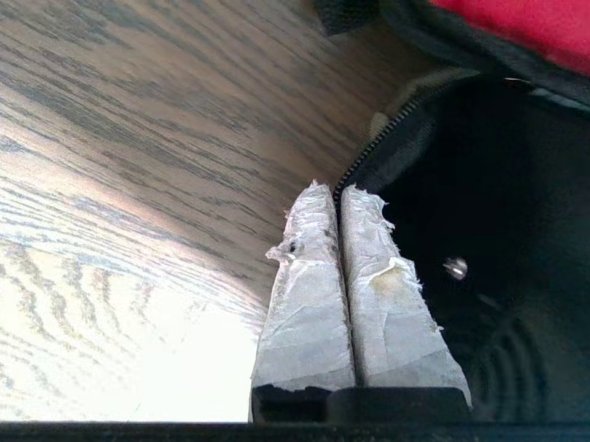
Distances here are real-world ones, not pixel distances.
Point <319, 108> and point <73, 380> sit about 0.21 m from each other.
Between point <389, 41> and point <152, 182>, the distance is 0.12 m.
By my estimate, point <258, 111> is 0.18 m from the camera.
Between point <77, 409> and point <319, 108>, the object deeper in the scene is point <77, 409>.
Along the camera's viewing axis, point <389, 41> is 0.18 m out.
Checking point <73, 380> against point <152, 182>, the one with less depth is point <152, 182>.
